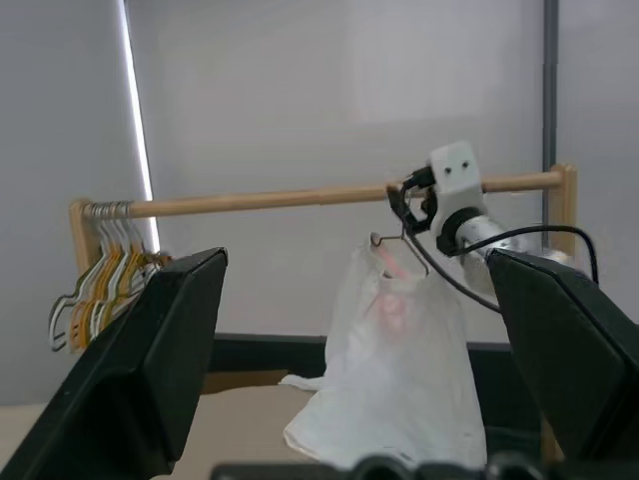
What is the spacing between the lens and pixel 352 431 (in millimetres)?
575

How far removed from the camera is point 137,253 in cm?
75.2

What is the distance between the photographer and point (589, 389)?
0.068 m

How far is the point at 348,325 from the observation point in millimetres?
616

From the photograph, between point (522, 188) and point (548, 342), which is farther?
point (522, 188)

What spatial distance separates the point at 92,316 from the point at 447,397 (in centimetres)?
55.9

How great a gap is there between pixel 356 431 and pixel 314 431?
0.068 meters

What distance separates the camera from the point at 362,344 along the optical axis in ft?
1.971

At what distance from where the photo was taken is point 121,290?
68.2cm

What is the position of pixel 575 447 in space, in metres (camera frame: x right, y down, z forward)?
(0.047, 0.038, 0.072)

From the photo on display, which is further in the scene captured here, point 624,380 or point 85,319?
point 85,319

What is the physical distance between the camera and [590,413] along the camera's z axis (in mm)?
68

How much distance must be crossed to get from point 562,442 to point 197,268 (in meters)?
0.081

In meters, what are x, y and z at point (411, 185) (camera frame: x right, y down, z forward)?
(0.115, -0.067, 0.489)

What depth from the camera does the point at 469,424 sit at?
0.516 m

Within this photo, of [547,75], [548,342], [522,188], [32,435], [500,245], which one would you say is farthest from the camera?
[547,75]

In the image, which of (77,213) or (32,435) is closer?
(32,435)

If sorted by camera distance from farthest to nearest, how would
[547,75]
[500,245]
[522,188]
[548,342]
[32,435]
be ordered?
[547,75] → [522,188] → [500,245] → [548,342] → [32,435]

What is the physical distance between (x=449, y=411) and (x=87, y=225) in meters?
0.693

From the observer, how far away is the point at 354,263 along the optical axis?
628mm

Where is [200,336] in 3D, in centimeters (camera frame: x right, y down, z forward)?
(-2.5, 2.0, 8.3)

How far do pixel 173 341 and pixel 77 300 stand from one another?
0.708 metres

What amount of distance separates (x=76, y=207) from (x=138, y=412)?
80.2 cm
